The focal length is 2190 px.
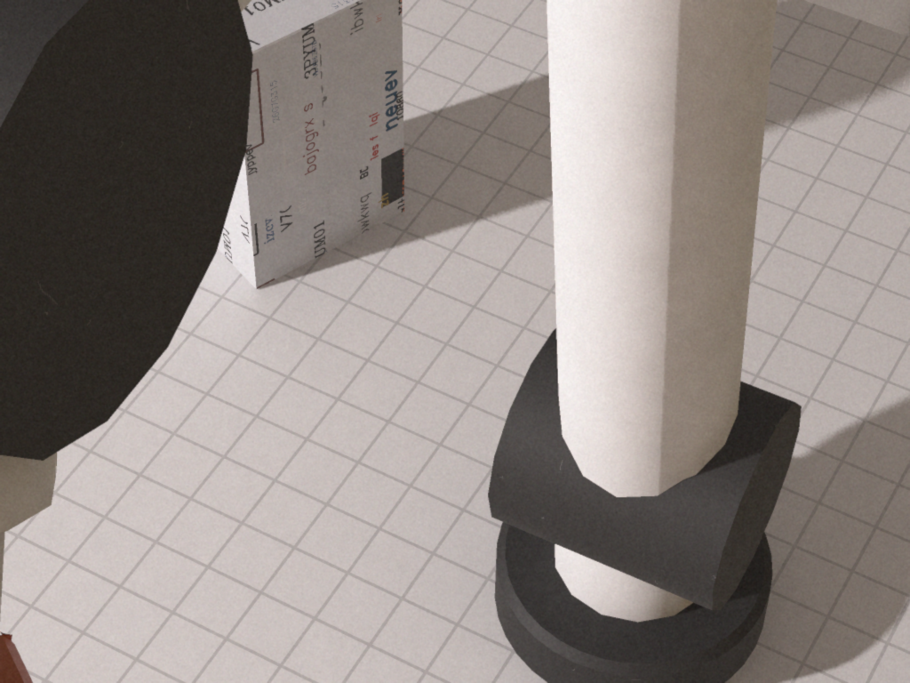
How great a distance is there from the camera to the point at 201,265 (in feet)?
1.395

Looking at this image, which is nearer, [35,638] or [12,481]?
[12,481]

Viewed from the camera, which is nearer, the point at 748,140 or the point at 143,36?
the point at 143,36

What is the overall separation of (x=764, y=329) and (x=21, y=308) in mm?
783

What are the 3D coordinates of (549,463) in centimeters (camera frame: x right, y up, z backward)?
(3.9, -5.0, -89.6)

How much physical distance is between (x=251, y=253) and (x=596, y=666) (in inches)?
11.75

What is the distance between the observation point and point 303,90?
105.5cm

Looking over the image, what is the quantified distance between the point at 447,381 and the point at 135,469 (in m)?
0.160

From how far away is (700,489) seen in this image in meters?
0.874

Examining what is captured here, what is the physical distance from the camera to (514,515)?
921 mm

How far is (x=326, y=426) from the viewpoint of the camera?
3.514ft

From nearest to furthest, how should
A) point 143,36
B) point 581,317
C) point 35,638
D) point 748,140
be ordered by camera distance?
point 143,36 < point 748,140 < point 581,317 < point 35,638

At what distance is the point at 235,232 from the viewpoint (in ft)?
3.663

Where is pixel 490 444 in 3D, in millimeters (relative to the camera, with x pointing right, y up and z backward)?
(17, -50, -1065)

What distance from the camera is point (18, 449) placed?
38.4 cm

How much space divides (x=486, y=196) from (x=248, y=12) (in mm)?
198

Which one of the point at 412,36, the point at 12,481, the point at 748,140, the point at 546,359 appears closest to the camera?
the point at 12,481

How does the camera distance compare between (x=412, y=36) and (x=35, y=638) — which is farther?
(x=412, y=36)

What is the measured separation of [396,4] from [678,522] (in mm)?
319

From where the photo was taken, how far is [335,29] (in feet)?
3.419

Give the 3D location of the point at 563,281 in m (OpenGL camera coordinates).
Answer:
(0.040, 0.022, -0.797)

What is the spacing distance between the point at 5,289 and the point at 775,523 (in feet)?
2.355

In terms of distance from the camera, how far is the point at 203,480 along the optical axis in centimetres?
104.8
